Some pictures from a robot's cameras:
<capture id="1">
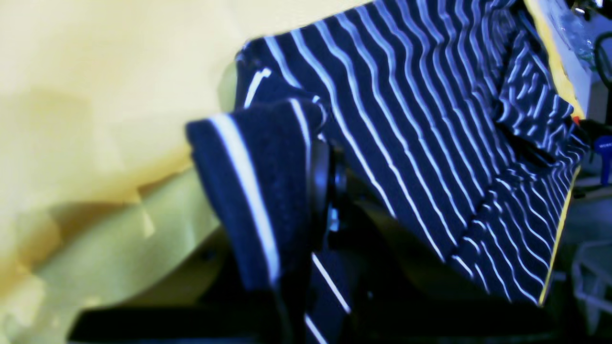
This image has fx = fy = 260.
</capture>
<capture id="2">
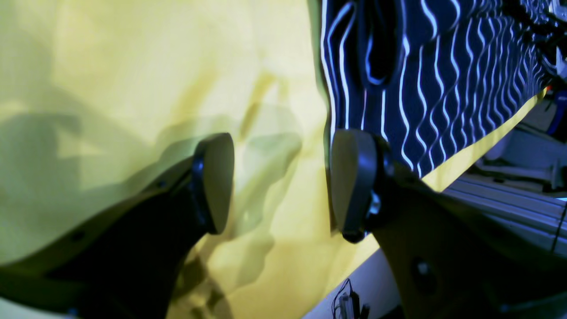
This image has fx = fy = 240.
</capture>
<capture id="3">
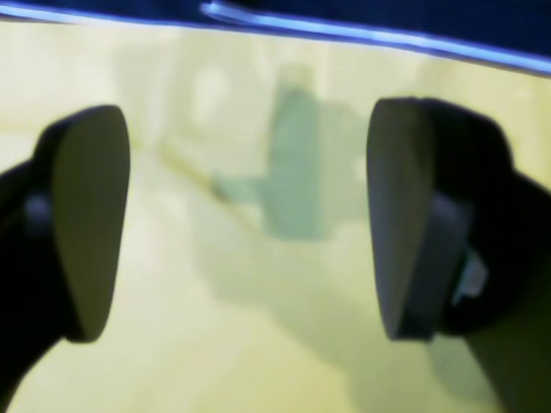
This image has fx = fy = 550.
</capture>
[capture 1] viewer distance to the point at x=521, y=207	0.333 m
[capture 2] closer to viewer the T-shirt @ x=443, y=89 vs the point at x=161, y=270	the point at x=161, y=270
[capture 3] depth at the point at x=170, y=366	0.311 m
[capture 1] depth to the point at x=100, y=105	0.113 m
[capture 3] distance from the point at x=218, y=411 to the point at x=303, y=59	0.209 m
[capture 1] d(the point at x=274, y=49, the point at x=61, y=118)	0.117 m
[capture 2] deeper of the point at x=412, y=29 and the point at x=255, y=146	the point at x=412, y=29
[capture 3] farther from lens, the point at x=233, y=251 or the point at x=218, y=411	the point at x=218, y=411
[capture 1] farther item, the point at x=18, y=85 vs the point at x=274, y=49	the point at x=274, y=49
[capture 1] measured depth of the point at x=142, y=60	0.124 m
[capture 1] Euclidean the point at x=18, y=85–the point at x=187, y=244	0.093 m
